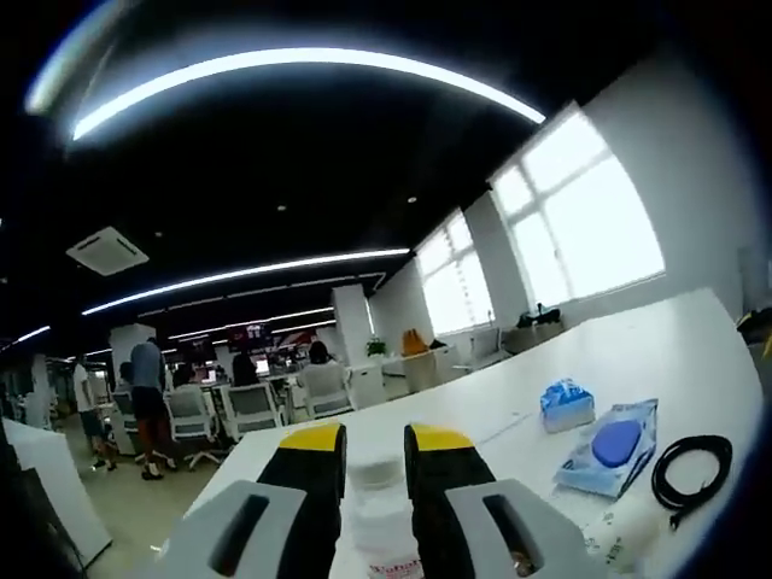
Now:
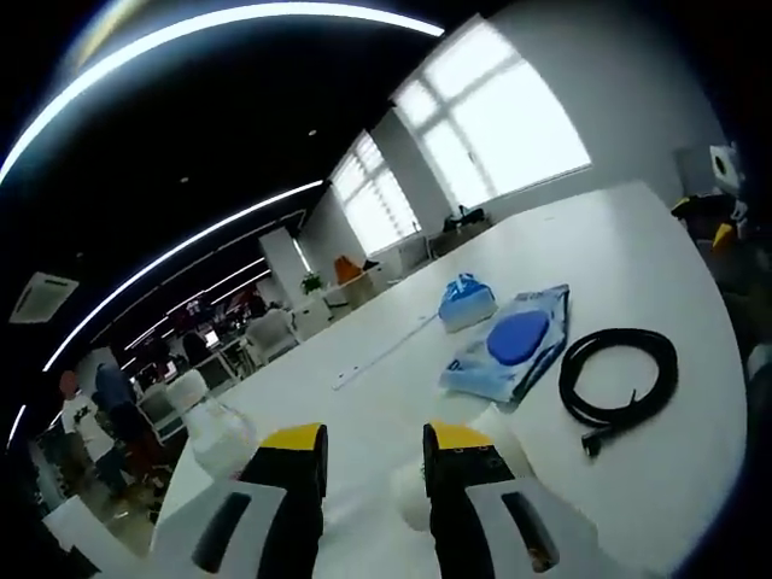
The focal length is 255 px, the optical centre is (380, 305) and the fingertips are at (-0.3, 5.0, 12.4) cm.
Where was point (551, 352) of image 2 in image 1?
[645, 457]
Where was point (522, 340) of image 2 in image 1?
[623, 446]
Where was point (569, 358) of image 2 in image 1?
[661, 461]
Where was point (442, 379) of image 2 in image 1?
[556, 476]
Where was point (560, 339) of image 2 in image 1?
[651, 446]
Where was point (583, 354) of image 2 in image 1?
[669, 457]
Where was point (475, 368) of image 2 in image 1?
[585, 468]
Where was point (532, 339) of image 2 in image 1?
[630, 445]
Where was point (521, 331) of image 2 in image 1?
[621, 438]
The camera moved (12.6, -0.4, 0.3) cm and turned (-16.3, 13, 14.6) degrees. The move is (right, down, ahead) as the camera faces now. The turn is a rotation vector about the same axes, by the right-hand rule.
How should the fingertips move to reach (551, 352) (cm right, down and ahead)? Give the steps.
Match in image 1: (645, 457)
Lens distortion: too large to triangulate
Estimated depth ≈ 23.7 cm
Right of the camera ≈ 19.4 cm
Down from the camera ≈ 5.3 cm
Offset = (right, down, depth) - fingertips = (19.4, 5.3, 23.7) - (-0.3, 5.0, 12.4) = (19.7, 0.3, 11.3) cm
Between the fingers? no
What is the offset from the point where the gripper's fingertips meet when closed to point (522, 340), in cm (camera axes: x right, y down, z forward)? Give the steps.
Match in image 1: (623, 446)
Lens distortion: too large to triangulate
Estimated depth ≈ 28.5 cm
Right of the camera ≈ 18.1 cm
Down from the camera ≈ 4.4 cm
Offset = (right, down, depth) - fingertips = (18.1, 4.4, 28.5) - (-0.3, 5.0, 12.4) = (18.4, -0.6, 16.1) cm
Between the fingers? no
